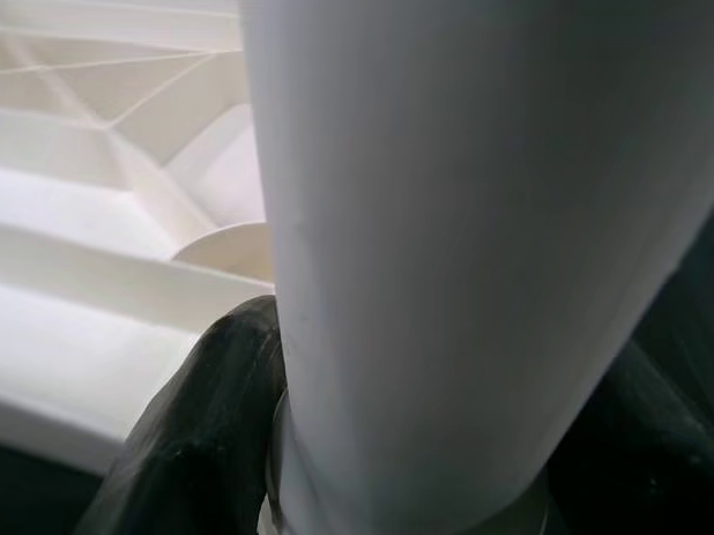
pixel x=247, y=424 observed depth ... 6.1 cm
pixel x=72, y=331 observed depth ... 16.3 cm
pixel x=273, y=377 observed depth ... 6.7 cm
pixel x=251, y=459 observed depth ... 6.1 cm
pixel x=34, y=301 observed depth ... 17.2 cm
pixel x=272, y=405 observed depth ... 6.7 cm
